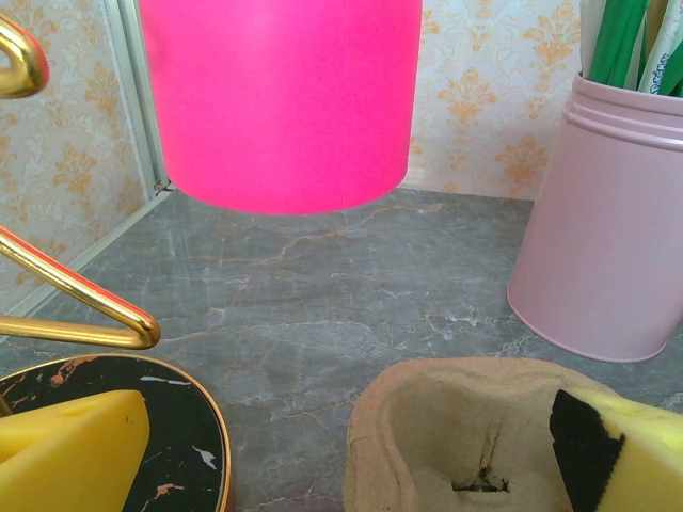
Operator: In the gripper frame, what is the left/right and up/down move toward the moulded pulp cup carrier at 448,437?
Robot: Right 40 mm, then down 55 mm
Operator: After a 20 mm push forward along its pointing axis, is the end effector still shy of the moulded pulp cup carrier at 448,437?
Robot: Yes
